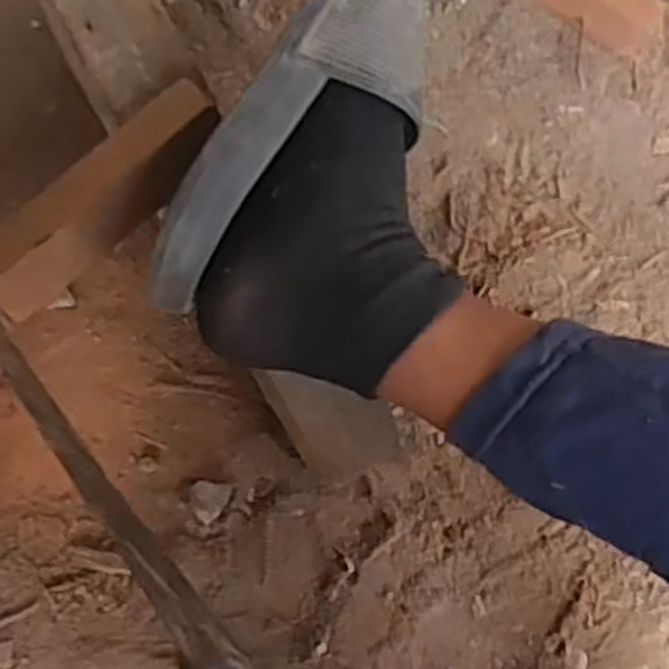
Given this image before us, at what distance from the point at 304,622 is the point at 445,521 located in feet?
0.384

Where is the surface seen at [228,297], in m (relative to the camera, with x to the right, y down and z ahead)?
(-0.053, -0.018, 0.459)

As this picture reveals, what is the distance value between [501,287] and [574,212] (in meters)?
0.081

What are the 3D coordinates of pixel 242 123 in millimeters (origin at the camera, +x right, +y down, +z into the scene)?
(-43, -98, 436)

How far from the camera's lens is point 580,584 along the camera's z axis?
0.604 meters

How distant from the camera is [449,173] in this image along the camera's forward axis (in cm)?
66.0

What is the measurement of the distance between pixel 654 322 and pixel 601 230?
78 mm

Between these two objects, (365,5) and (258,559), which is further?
(258,559)

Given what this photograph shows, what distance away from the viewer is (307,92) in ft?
1.474

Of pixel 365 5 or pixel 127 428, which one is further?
pixel 127 428

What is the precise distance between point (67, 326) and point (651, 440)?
0.386 m

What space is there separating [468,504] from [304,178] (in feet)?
0.890

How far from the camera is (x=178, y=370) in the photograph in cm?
61.9

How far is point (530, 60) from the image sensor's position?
0.675 m

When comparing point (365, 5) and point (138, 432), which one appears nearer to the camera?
point (365, 5)

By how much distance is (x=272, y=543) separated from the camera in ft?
1.980

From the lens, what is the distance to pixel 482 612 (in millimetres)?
595

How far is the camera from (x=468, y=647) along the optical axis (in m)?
0.589

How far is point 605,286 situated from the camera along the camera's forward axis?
0.654 m

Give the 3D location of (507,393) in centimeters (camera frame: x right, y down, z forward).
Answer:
(8.2, 2.9, 42.1)

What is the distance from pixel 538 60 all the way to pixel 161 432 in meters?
0.386
